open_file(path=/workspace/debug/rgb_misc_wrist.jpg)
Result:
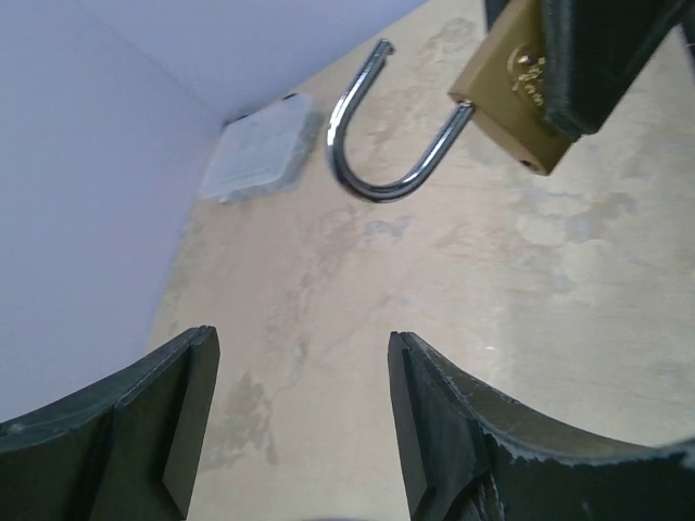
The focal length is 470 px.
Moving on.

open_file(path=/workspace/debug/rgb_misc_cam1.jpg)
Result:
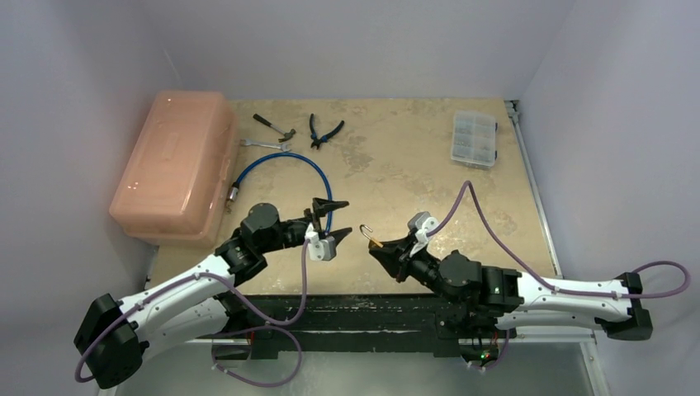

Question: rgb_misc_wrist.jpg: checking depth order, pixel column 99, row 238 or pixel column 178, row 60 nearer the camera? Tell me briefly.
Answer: The closer one is pixel column 99, row 238.

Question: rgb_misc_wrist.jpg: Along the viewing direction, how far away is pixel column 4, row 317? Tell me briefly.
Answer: It's about 0.571 metres away.

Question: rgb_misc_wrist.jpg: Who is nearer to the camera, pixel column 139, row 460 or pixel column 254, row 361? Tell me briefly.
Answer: Pixel column 139, row 460 is closer to the camera.

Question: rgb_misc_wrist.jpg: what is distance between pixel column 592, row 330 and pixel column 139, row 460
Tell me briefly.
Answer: Somewhere around 0.297 metres.

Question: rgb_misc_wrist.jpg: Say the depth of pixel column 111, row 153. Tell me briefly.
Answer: It's roughly 0.730 metres from the lens.

